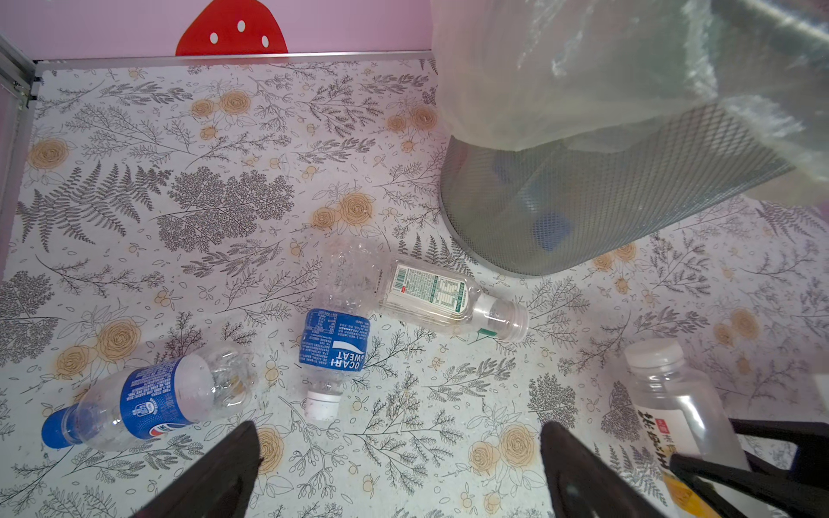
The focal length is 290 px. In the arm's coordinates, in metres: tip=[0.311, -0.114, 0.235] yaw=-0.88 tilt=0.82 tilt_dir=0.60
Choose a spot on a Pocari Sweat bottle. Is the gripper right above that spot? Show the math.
Pocari Sweat bottle: pixel (333, 341)
Spot straight below the gripper: (379, 403)
Gap right in the image ≈ -0.044 m
Gap up in the image ≈ 0.051 m
Image right, in the arm's axes = (cos(yaw), sin(yaw)) = (cos(-0.88), sin(-0.88)) = (0.637, -0.771)
Image up, in the arm's axes = (-sin(yaw), cos(yaw)) = (0.771, 0.637)
Move = gap right × image right + gap up × image up = -0.044 × (0.637, -0.771) + 0.051 × (0.771, 0.637) = (0.011, 0.066) m
New position = tip + move = (0.311, -0.114) + (0.011, 0.066) = (0.322, -0.048) m
Length of the move = √(0.011² + 0.066²) = 0.067 m
Lined up (within 0.02 m)? 0.067 ≥ 0.02, so no
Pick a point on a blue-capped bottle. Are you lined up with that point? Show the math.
Blue-capped bottle: pixel (148, 399)
Spot straight below the gripper: (379, 403)
Gap right in the image ≈ -0.190 m
Gap up in the image ≈ 0.008 m
Image right, in the arm's axes = (cos(yaw), sin(yaw)) = (cos(-0.88), sin(-0.88)) = (0.637, -0.771)
Image up, in the arm's axes = (-sin(yaw), cos(yaw)) = (0.771, 0.637)
Move = gap right × image right + gap up × image up = -0.190 × (0.637, -0.771) + 0.008 × (0.771, 0.637) = (-0.115, 0.152) m
New position = tip + move = (0.311, -0.114) + (-0.115, 0.152) = (0.196, 0.038) m
Length of the move = √((-0.115)² + 0.152²) = 0.191 m
Lined up (within 0.02 m)? 0.191 ≥ 0.02, so no
